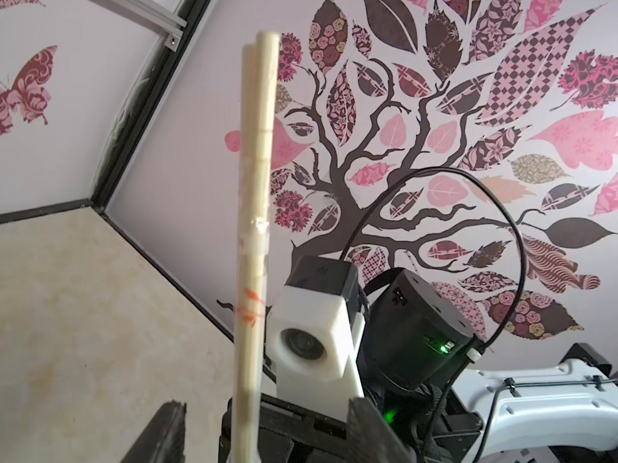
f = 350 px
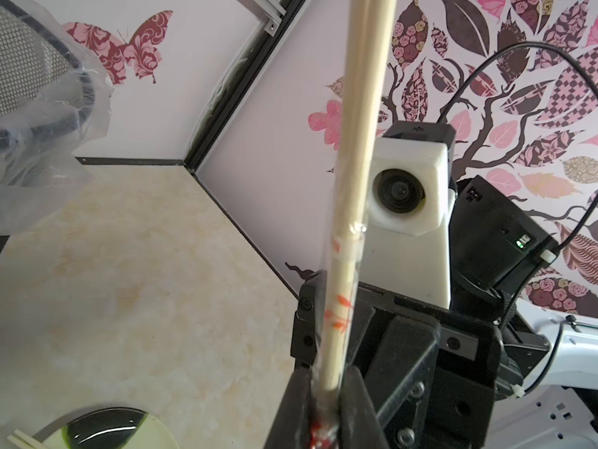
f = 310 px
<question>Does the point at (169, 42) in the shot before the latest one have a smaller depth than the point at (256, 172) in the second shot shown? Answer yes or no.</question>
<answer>yes</answer>
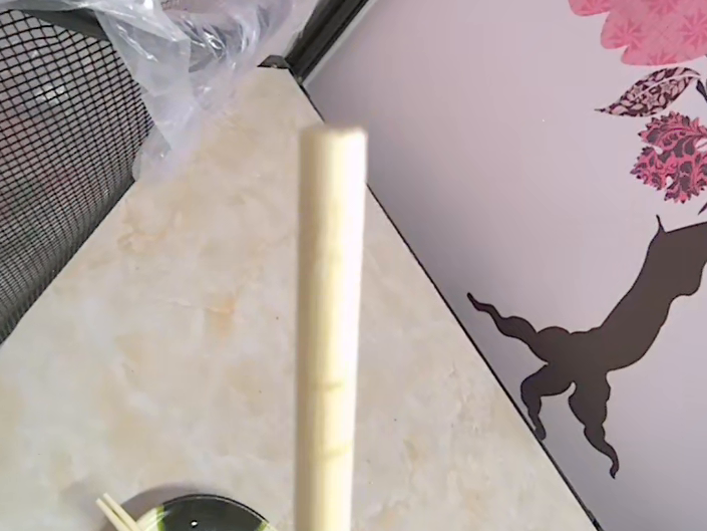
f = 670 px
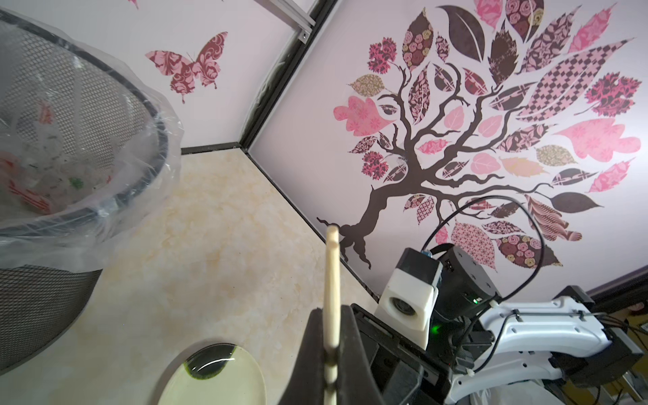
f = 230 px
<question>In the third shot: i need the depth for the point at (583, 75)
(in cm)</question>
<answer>77.9 centimetres</answer>
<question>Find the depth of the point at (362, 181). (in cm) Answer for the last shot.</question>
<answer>76.4 centimetres</answer>
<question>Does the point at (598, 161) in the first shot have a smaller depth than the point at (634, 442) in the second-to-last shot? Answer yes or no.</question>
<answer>yes</answer>
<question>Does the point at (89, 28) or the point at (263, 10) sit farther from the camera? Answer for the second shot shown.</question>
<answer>the point at (263, 10)</answer>
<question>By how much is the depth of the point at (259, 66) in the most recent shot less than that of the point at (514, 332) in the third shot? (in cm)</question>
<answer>20.0 centimetres</answer>
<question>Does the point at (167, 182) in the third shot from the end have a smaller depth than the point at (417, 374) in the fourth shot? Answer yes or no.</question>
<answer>no</answer>
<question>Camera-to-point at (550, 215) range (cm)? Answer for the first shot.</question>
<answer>69.2 centimetres</answer>
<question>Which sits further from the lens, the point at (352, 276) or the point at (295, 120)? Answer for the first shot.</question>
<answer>the point at (295, 120)</answer>
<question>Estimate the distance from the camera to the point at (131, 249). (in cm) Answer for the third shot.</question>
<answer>51.6 centimetres</answer>
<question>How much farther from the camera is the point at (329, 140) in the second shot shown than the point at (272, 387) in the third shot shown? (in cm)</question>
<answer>22.0 centimetres</answer>
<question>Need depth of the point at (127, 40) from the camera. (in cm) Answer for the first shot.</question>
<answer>64.3 centimetres</answer>
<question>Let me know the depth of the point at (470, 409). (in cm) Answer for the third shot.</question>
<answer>72.7 centimetres</answer>
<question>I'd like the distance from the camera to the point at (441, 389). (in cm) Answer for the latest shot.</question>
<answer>18.6 centimetres</answer>
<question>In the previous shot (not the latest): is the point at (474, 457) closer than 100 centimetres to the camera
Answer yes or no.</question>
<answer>yes</answer>
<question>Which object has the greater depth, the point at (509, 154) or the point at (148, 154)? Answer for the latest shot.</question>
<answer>the point at (509, 154)</answer>
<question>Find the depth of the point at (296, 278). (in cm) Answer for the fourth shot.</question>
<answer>58.9 centimetres</answer>
